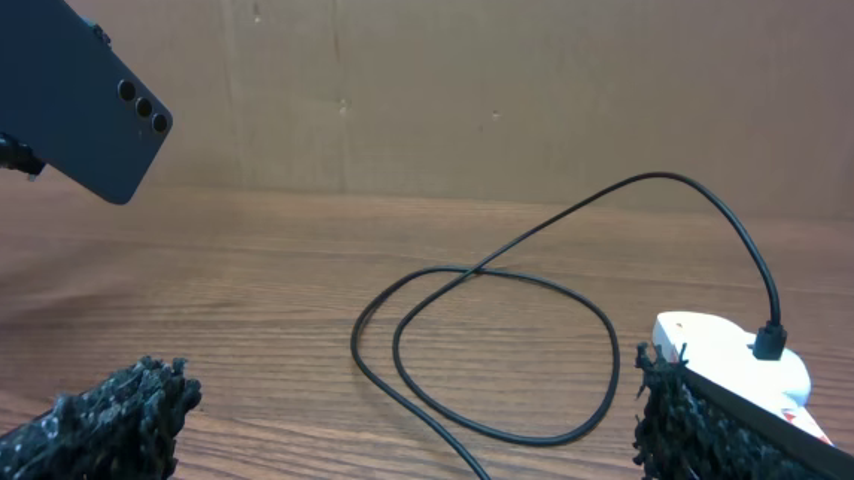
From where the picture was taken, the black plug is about 27.4 cm away.
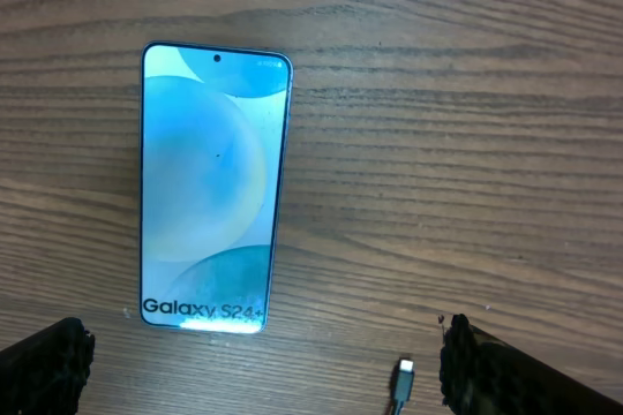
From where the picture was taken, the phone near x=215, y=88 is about 18.6 cm away.
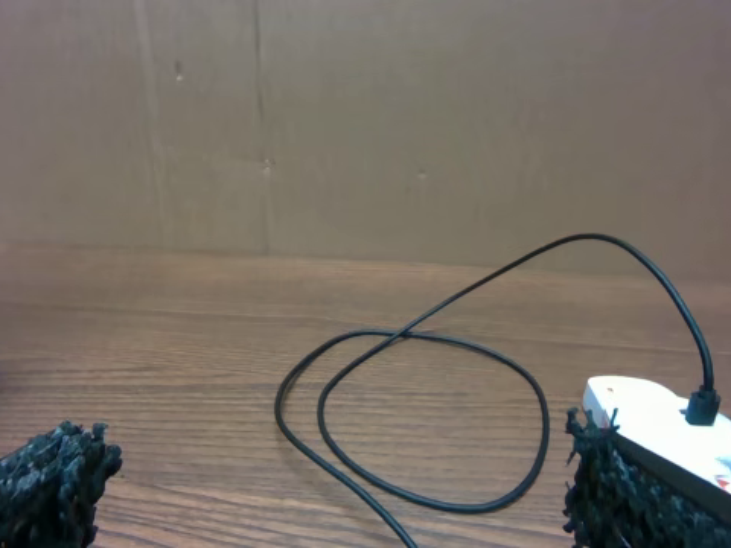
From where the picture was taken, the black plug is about 27.5 cm away.
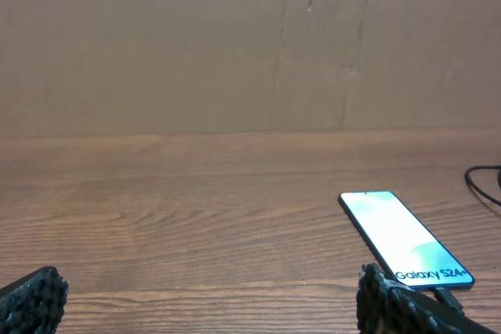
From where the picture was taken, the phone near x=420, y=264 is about 31.4 cm away.
